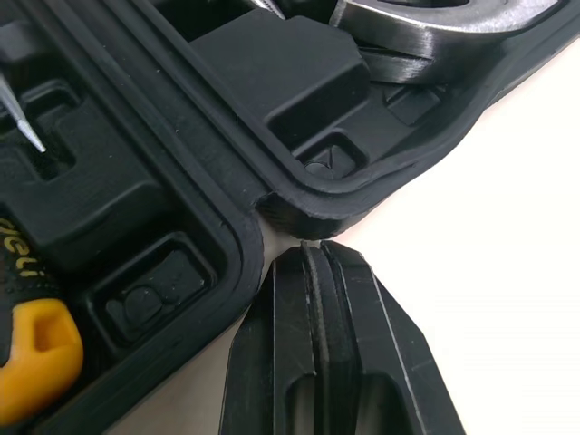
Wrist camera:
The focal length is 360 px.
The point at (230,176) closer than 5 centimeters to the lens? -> No.
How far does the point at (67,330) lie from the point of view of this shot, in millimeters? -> Approximately 75 millimeters.
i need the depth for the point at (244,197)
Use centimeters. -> Approximately 7.9 centimeters.
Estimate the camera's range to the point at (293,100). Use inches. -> Approximately 3.6 inches.
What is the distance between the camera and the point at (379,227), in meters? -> Approximately 0.107 meters.
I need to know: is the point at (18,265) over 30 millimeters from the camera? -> Yes.
